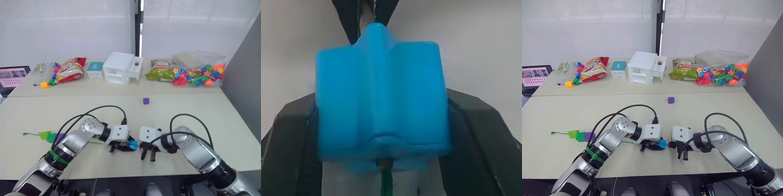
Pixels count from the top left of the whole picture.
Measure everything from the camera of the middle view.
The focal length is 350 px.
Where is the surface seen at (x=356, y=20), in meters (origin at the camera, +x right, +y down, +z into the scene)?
(-0.010, -0.023, 0.100)

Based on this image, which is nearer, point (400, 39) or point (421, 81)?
point (421, 81)

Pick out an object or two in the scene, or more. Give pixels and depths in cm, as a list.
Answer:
- blue block [379,104]: 7.5 cm

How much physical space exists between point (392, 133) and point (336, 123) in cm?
1.3

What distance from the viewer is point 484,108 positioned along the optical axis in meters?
0.078

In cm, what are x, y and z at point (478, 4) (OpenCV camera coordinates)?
(3.0, -3.2, 12.1)

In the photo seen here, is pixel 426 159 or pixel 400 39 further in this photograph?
pixel 400 39

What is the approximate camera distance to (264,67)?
0.355 ft

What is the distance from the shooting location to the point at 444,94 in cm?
8.2

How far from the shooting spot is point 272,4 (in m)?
0.116

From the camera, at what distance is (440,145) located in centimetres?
7.8

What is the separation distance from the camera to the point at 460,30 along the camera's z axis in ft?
0.381

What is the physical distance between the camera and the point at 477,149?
0.069 m

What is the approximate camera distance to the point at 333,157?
0.254 feet

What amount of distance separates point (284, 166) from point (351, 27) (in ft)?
0.172

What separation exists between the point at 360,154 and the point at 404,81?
0.019 meters

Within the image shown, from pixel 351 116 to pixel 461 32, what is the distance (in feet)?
0.183
